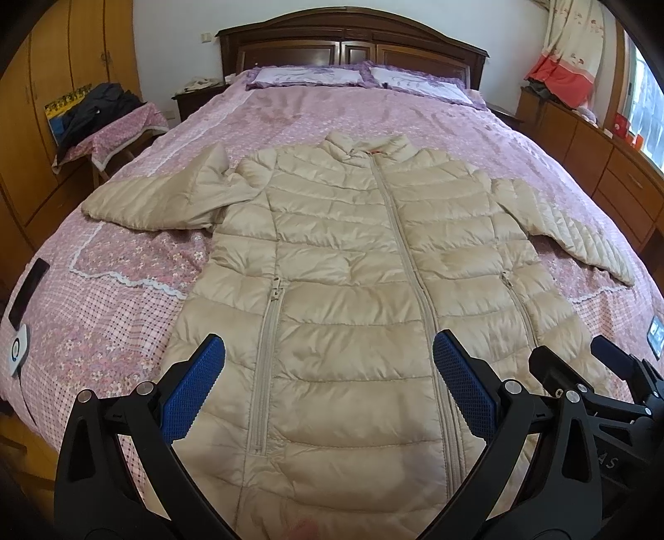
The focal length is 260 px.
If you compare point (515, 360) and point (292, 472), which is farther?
point (515, 360)

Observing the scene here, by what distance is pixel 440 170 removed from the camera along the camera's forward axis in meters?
0.370

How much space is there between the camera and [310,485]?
0.116m

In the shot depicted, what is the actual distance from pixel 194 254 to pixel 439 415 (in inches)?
10.55

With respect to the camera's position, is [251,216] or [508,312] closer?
[508,312]

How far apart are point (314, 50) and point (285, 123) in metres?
1.342

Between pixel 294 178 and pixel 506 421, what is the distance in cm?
33.7

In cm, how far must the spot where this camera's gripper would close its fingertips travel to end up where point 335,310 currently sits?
7.3

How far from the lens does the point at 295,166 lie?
34.7 centimetres

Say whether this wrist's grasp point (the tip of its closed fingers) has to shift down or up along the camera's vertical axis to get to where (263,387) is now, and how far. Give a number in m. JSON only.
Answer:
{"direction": "down", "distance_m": 0.047}

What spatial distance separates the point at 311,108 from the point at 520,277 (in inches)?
30.11

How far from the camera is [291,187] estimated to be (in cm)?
31.2

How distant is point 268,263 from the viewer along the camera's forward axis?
0.762ft

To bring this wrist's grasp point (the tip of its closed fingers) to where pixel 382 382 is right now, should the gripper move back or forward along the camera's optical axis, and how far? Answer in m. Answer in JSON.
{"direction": "forward", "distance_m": 0.030}

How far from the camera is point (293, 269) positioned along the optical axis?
9.08 inches

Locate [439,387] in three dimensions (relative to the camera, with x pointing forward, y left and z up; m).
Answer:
(0.153, -0.078, -0.083)

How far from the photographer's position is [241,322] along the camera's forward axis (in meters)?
0.191

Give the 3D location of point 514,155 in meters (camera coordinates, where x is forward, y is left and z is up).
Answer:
(0.614, -0.610, 0.369)

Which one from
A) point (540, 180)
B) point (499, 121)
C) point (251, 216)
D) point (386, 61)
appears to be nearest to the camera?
point (251, 216)

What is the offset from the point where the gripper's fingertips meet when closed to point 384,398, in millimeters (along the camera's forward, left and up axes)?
(21, -37, -51)

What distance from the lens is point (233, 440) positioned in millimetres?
134

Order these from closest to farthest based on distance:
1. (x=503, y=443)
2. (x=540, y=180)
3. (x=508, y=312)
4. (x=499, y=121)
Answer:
1. (x=503, y=443)
2. (x=508, y=312)
3. (x=540, y=180)
4. (x=499, y=121)

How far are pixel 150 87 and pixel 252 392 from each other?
2.514 m

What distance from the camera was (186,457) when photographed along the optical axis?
120 mm

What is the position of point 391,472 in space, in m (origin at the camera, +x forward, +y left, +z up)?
(0.118, -0.039, -0.126)

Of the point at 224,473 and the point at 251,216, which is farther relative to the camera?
the point at 251,216

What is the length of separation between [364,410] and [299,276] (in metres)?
0.126
